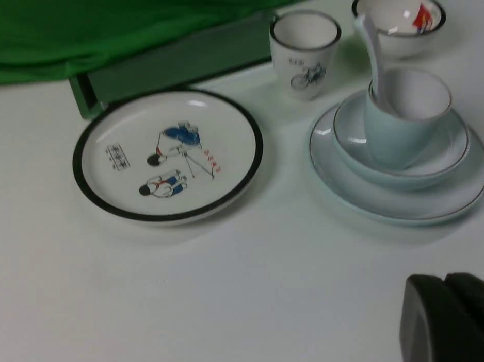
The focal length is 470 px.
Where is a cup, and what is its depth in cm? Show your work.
Location: (305, 31)
Endpoints: (270, 41), (329, 63)
Span in pixels = √((329 − 270)² + (63 − 41)²) = 63 px
Actual span ≈ 6.7 cm
Distance from the camera = focal length × actual span ÷ span in pixels = 470 × 6.7 ÷ 63 = 50.0 cm
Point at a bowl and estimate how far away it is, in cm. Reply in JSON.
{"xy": [408, 19], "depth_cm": 60.1}
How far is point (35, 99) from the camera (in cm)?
55.8
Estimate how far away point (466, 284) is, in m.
0.108
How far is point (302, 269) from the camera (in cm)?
40.4
